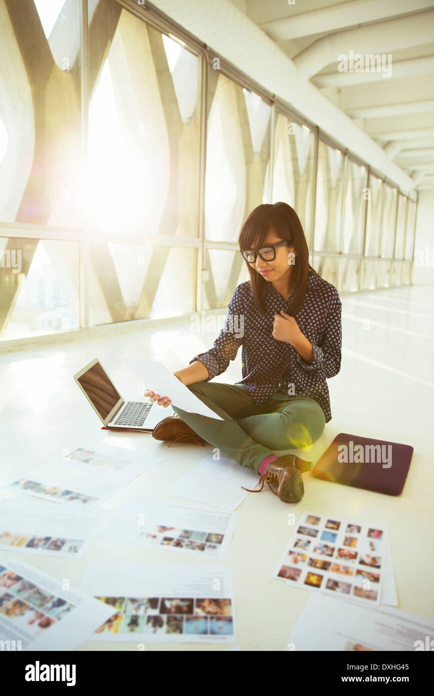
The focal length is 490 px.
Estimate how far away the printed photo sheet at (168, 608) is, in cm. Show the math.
Opposite edges: (82, 587), (232, 590)
Physical size ≈ 34.8 cm
Size in pixels = √((232 - 82)² + (590 - 587)²) = 150 px
Depth = focal length × physical size / size in pixels = 490 × 34.8 / 150 = 113.7 cm
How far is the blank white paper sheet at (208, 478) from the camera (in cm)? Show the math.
Opposite edges: (169, 493), (258, 477)
Physical size ≈ 32.5 cm
Size in pixels = √((258 - 169)² + (493 - 477)²) = 90 px
Depth = focal length × physical size / size in pixels = 490 × 32.5 / 90 = 176.9 cm
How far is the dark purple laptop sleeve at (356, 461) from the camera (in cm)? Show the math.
Opposite edges: (322, 454), (408, 474)
Physical size ≈ 33.5 cm
Size in pixels = √((408 - 322)² + (474 - 454)²) = 88 px
Depth = focal length × physical size / size in pixels = 490 × 33.5 / 88 = 186.5 cm
